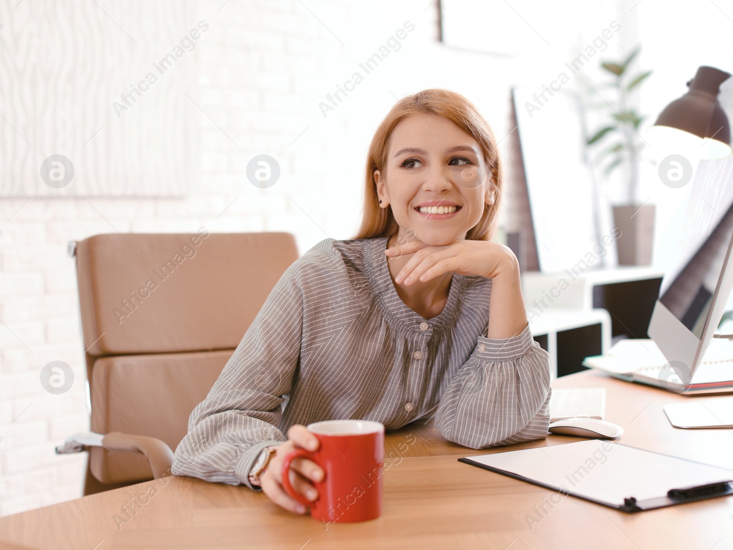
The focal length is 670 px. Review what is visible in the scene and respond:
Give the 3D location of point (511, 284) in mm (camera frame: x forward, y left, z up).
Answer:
(1105, -238, -16)

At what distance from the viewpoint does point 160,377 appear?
1.48 meters

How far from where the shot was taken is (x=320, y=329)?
1.12 m

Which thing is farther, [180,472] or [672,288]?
[672,288]

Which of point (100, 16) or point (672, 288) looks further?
point (100, 16)

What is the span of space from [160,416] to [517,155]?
8.78 feet

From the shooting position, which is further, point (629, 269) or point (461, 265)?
point (629, 269)

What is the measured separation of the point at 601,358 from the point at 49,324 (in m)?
1.68

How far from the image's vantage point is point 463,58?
3.44 metres

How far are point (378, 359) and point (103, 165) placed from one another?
1476mm

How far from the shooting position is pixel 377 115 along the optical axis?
10.3 feet

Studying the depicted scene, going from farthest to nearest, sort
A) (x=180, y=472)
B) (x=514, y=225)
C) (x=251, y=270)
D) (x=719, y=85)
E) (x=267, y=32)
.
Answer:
(x=514, y=225), (x=267, y=32), (x=251, y=270), (x=719, y=85), (x=180, y=472)

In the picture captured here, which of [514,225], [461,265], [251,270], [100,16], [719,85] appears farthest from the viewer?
[514,225]

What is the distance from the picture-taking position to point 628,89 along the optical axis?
12.5 feet

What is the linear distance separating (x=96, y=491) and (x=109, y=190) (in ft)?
3.65

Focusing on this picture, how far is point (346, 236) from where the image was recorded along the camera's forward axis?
120 inches

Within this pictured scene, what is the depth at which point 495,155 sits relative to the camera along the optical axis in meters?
1.28

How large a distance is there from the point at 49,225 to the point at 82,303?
2.68 ft

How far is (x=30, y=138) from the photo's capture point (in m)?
2.07

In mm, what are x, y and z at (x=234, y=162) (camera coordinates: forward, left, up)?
(2602, 513, 435)

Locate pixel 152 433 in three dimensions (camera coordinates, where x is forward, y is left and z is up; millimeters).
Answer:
(1466, 468, -345)

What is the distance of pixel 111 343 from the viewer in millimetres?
1443

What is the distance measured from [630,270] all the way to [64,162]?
2.79 meters
